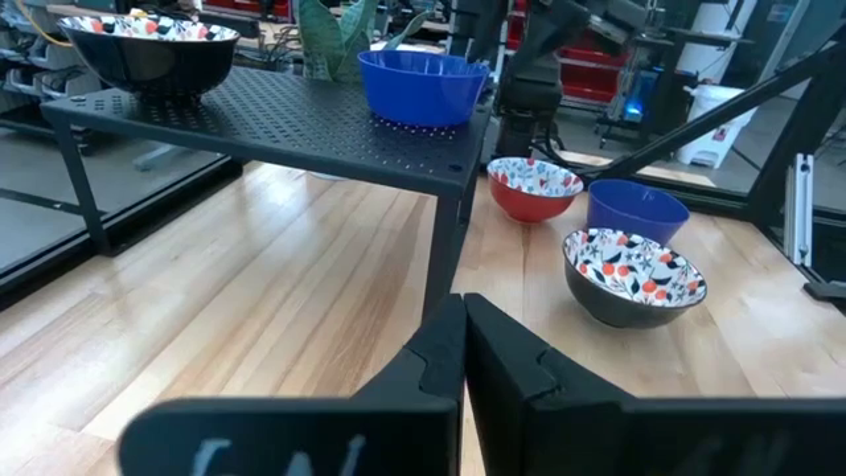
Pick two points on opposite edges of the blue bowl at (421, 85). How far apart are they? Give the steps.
Actual size ≈ 9.9 cm
Edges: (364, 84), (478, 94)
Apparent size = √((478 - 364)² + (94 - 84)²) = 114 px
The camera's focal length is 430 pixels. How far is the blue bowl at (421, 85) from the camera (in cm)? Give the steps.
Distance = focal length × actual size / apparent size = 430 × 9.9 / 114 = 37.3 cm
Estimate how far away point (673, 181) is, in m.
0.671
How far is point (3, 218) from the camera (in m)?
1.867
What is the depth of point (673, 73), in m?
3.335
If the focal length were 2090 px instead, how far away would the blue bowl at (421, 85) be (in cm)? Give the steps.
Distance = focal length × actual size / apparent size = 2090 × 9.9 / 114 = 181.5 cm
